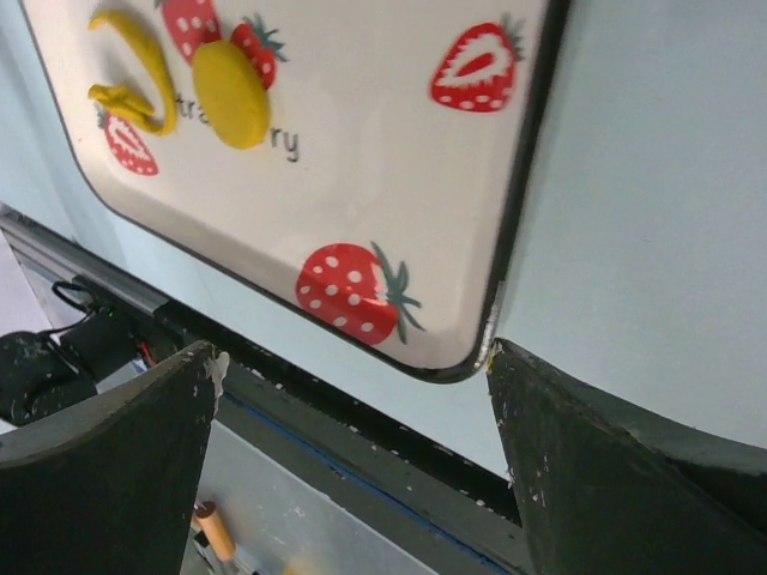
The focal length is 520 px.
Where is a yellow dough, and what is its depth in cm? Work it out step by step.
Location: (228, 83)
Edges: (210, 43), (253, 145)
Apparent size = √((253 - 210)² + (145 - 43)²) = 111 px
Actual size ≈ 5.3 cm
Distance = focal length · actual size / apparent size = 520 · 5.3 / 111 = 24.8 cm
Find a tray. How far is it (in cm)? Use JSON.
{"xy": [355, 216], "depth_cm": 26.4}
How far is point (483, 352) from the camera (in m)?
0.240
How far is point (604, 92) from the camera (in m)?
0.168
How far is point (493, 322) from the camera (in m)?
0.228
